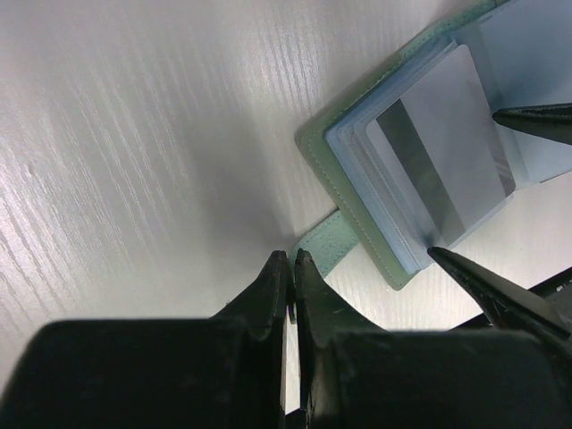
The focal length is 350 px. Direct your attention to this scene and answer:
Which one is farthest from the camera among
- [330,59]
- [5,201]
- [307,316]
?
[330,59]

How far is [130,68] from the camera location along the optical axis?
0.114 meters

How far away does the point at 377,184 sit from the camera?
0.521 feet

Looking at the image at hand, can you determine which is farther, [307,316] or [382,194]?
[382,194]

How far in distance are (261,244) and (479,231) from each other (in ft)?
0.432

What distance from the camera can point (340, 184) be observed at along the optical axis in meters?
0.156

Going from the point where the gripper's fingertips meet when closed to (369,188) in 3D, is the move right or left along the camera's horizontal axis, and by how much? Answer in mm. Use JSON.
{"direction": "right", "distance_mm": 35}

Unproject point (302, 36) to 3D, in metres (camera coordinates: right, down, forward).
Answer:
(0.005, -0.068, 0.131)

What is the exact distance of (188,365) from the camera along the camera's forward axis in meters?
0.031

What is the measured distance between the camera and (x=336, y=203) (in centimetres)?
15.9

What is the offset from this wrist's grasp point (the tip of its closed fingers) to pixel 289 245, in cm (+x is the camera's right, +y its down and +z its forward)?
(-0.2, -0.6, 0.8)

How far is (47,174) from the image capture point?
0.377ft

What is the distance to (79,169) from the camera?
118 millimetres

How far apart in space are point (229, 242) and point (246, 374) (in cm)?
10.6

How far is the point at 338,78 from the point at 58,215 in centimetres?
11.6

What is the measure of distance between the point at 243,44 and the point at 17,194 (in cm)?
9.2

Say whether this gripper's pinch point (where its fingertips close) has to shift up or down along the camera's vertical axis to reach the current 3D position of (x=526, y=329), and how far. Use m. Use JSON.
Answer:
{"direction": "down", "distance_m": 0.020}

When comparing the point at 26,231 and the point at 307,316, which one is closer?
the point at 307,316

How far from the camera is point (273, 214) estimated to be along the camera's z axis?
0.150 m

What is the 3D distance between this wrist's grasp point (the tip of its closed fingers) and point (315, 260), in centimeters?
1.9

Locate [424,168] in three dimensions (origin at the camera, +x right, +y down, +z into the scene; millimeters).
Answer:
(61, -21, 160)

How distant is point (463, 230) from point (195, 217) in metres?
0.135

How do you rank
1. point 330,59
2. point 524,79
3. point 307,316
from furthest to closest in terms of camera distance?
point 524,79
point 330,59
point 307,316

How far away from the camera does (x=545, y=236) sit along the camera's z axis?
8.92 inches

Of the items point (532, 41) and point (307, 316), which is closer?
point (307, 316)

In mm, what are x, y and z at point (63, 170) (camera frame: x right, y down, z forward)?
(-76, -15, 116)

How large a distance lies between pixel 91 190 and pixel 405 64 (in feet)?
0.430
